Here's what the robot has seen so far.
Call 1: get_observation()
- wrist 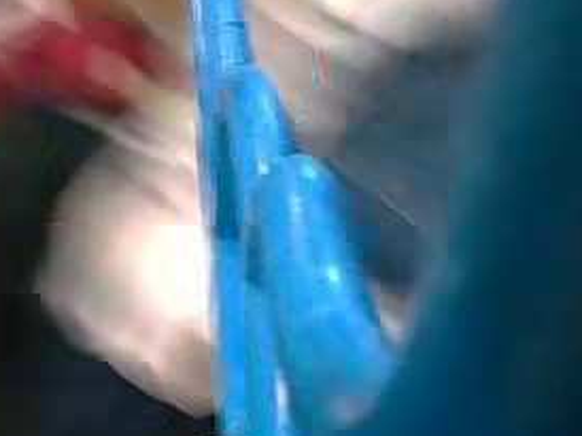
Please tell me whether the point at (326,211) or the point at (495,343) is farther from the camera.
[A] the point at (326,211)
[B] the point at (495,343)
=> A
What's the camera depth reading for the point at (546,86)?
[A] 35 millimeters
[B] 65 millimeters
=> A
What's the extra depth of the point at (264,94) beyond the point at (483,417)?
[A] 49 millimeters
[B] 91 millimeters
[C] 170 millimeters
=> A
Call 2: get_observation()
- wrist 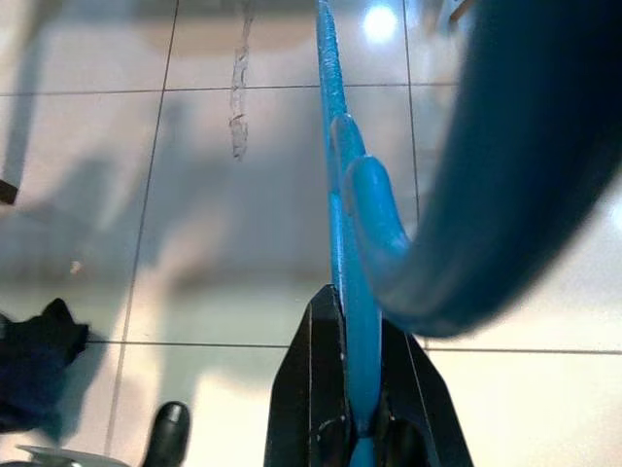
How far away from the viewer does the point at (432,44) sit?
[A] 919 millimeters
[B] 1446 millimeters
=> A
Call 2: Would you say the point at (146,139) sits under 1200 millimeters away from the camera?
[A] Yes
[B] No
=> A
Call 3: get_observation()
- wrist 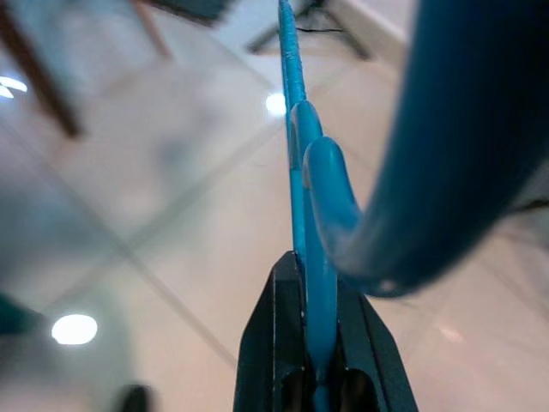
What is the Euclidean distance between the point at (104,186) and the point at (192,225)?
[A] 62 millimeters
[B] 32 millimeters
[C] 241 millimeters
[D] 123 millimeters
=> C
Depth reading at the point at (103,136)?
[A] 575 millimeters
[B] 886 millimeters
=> B
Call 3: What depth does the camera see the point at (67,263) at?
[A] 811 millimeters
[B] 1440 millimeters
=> A
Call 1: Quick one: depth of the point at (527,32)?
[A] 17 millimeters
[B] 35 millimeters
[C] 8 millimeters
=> B
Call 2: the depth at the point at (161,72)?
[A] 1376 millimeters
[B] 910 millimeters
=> B
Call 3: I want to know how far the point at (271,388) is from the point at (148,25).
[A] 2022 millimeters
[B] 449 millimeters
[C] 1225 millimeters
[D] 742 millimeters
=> C
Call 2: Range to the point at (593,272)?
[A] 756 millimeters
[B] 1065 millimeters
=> A
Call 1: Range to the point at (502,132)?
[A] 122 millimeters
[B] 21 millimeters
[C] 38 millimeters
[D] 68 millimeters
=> C
